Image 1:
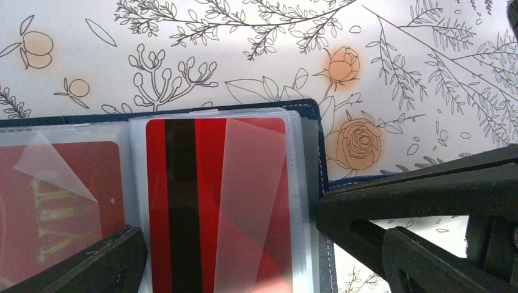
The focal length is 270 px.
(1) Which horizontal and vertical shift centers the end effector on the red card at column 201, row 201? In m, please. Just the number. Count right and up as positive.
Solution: (-0.024, +0.011)
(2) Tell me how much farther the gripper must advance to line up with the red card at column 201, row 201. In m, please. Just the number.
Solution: 0.009
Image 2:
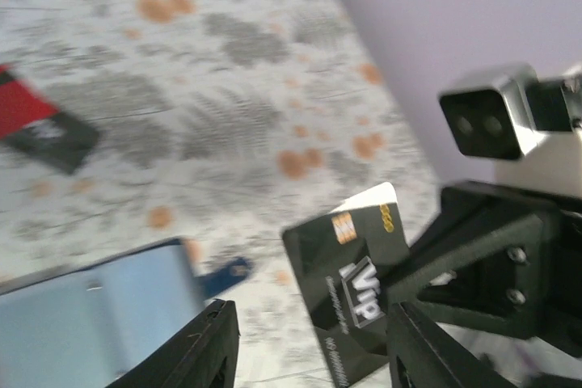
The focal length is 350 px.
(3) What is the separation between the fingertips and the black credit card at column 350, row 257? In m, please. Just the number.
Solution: 0.059
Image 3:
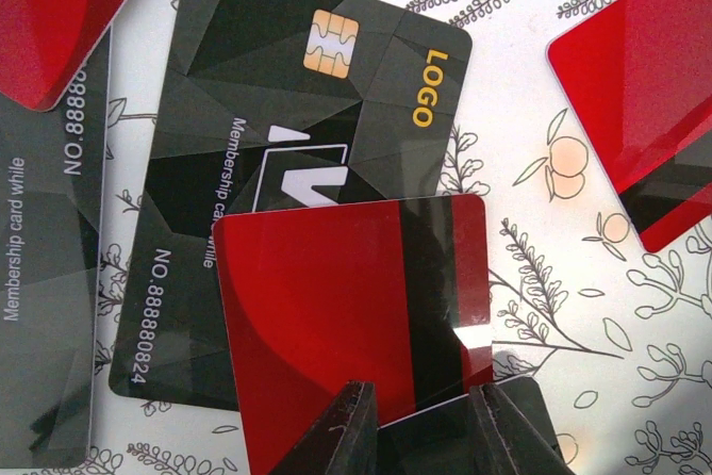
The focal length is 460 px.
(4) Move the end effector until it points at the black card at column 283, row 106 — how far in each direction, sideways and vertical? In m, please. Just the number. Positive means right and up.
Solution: (-0.027, +0.058)
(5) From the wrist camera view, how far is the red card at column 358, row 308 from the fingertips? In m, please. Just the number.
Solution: 0.025
